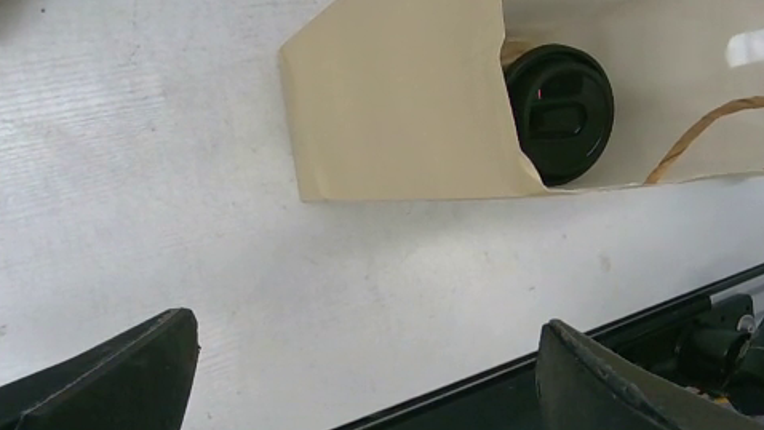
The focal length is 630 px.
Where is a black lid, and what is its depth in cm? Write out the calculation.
Pixel: (560, 90)
Edge pixels: (549, 46), (579, 177)
Size in the image = √((579 − 549)² + (177 − 46)²) = 134 px
Actual size ≈ 8.6 cm
Distance from the camera = focal length × actual size ÷ size in the image = 630 × 8.6 ÷ 134 = 40.4 cm
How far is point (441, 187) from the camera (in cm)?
26.6
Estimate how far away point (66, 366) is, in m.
0.106
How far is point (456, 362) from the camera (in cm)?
52.5
